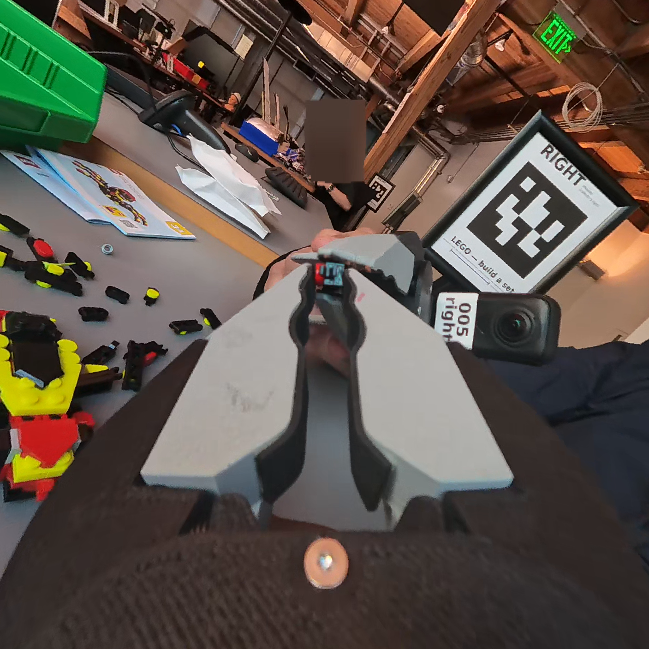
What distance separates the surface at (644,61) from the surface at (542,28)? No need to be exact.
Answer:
Around 100 cm, point to point.
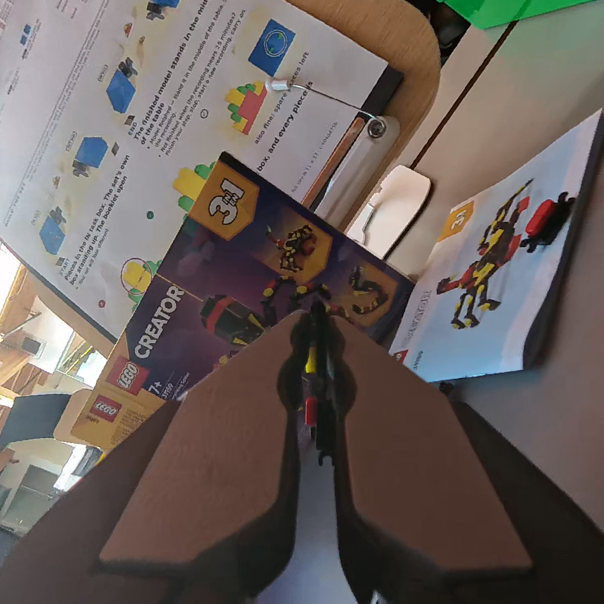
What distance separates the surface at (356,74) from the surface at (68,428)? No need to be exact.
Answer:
Around 204 cm, point to point.
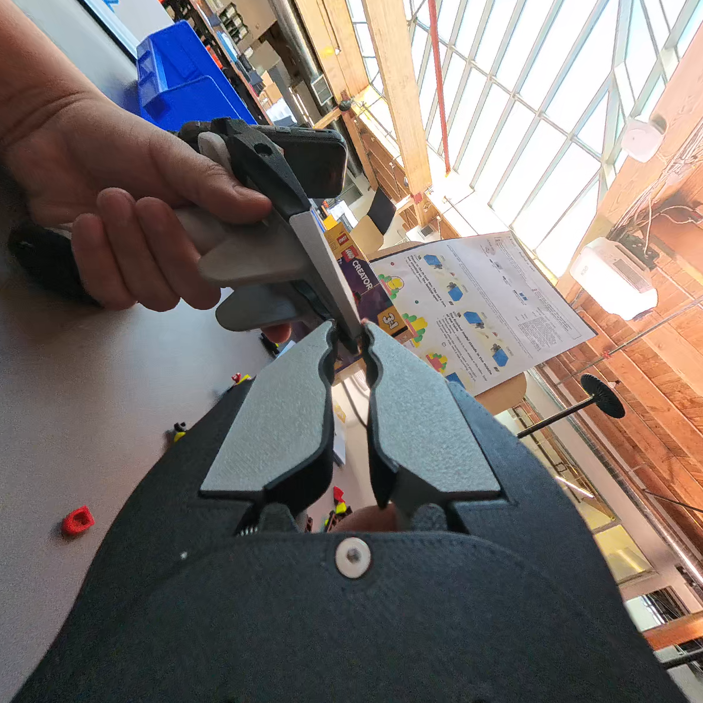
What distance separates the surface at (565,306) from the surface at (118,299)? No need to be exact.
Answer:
Around 72 cm, point to point.
